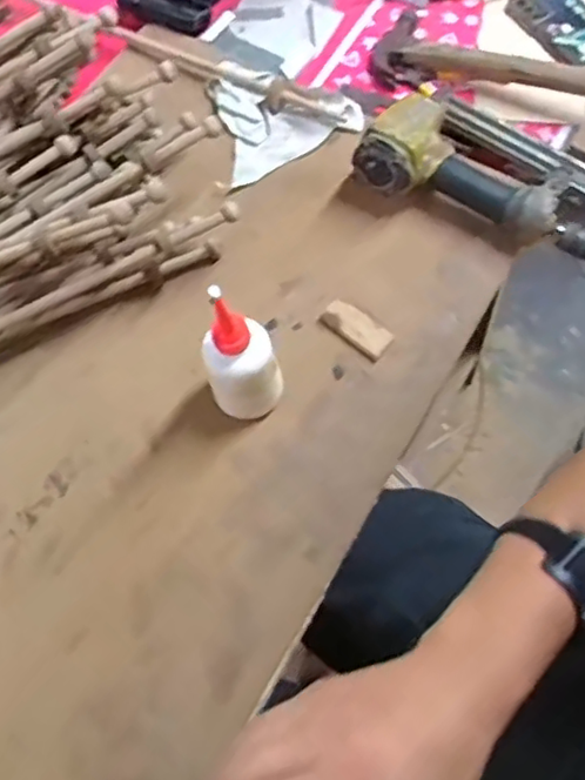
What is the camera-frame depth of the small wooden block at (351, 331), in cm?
65.9
